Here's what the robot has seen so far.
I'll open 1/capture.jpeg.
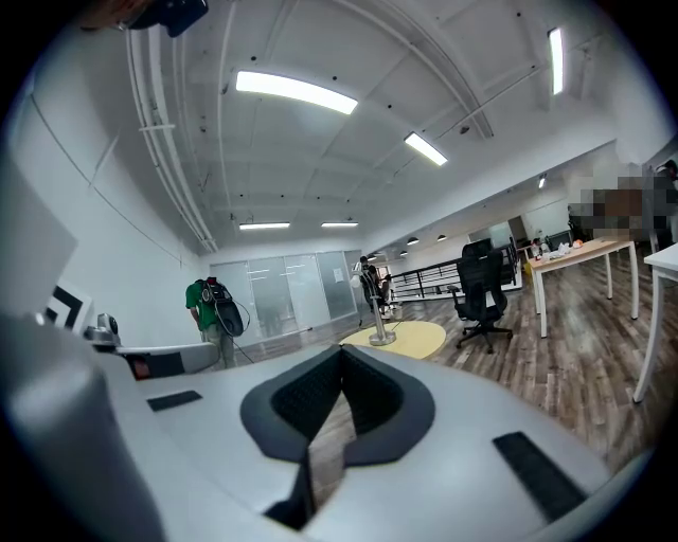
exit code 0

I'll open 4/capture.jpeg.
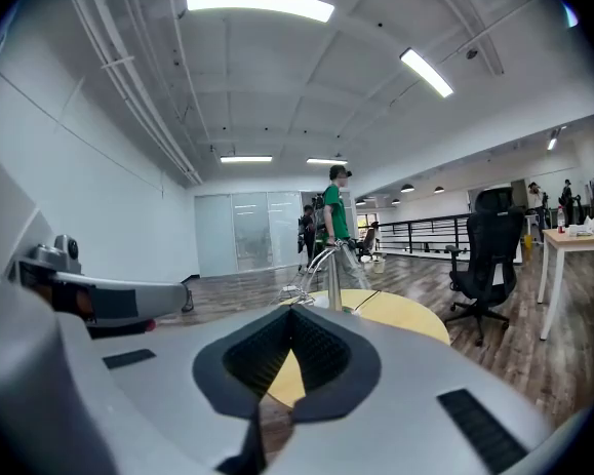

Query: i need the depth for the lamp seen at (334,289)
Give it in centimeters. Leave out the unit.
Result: 45
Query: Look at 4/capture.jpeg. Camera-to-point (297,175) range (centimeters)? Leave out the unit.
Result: 493
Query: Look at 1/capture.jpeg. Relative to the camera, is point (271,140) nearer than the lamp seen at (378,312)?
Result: No.
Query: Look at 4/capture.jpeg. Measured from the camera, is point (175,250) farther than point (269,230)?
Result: No.
